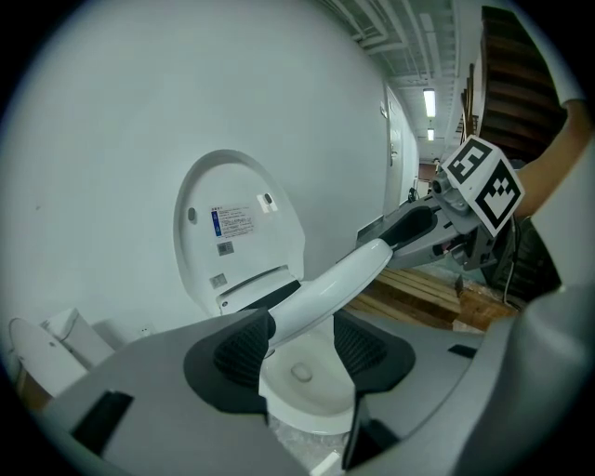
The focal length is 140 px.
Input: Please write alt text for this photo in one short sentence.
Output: Fisheye view of a gripper holding a toilet seat above an open white toilet beside a plain wall.
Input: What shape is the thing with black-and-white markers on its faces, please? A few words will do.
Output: Roughly a cube
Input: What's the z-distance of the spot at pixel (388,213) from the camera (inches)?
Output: about 80.4 inches
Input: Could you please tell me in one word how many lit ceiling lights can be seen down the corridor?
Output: Two
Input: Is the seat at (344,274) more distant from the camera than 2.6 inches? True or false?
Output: true
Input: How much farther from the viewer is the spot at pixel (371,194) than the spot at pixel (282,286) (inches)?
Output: about 34.1 inches
